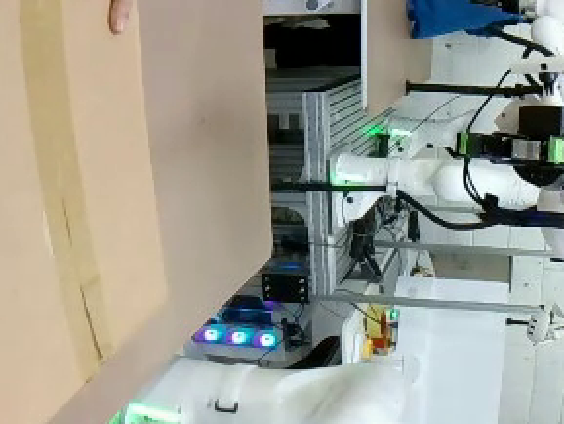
From where this photo was taken, how far away is the spot at (315,294)?
2.01 meters
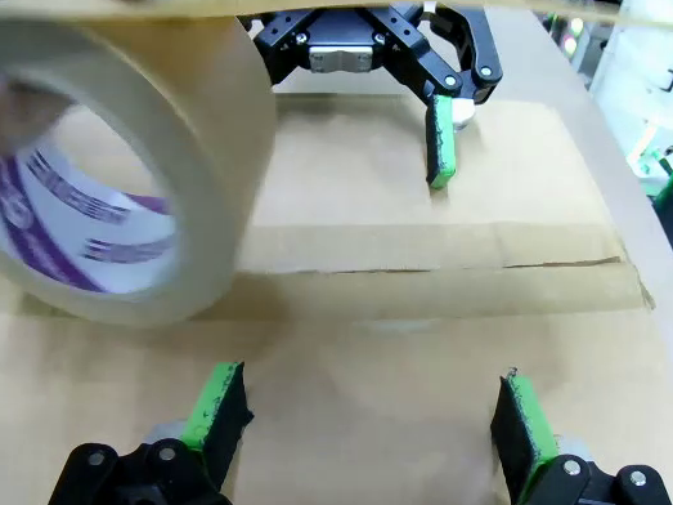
From where this photo was taken, how far away is the spot at (480,356)?
0.16 meters
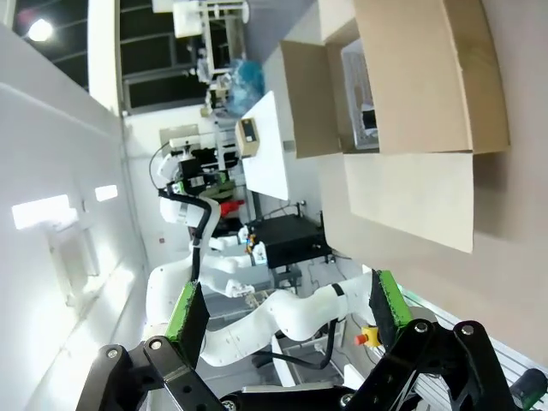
From where this photo was taken, how far away is the spot at (254,19)?
3.84 meters
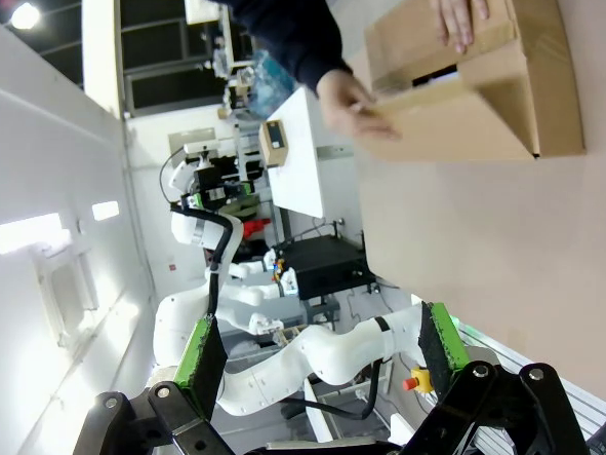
From where this photo was taken, how far away is the spot at (91,265)?
3.15 meters
